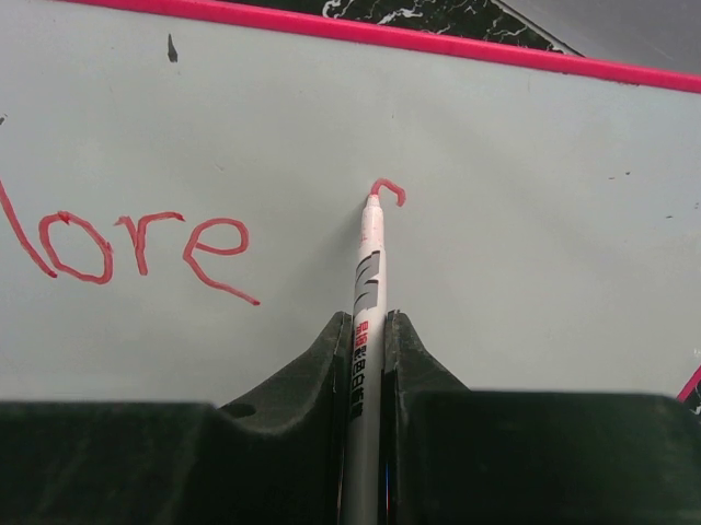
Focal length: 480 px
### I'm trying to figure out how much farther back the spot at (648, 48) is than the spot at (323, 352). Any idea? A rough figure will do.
353mm

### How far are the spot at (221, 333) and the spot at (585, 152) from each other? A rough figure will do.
173mm

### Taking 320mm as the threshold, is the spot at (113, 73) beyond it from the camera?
Nope

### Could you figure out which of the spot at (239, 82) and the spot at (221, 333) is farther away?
The spot at (221, 333)

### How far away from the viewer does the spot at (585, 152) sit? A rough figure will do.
176mm

